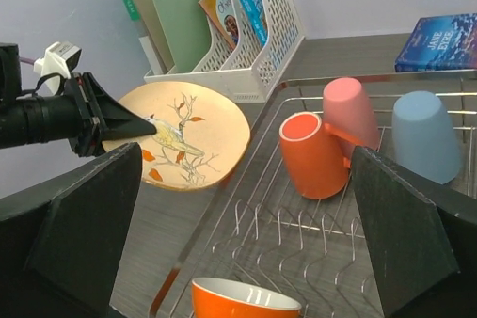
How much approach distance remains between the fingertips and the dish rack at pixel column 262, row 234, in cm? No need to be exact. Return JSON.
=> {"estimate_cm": 12}
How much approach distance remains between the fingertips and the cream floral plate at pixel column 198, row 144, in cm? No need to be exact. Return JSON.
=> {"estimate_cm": 22}
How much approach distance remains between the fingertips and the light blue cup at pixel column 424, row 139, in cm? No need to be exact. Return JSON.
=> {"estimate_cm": 16}
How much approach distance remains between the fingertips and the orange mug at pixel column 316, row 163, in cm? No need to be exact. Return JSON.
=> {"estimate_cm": 17}
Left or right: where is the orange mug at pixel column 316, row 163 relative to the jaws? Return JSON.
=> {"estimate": "right"}
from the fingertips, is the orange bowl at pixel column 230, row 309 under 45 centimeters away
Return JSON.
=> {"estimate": true}
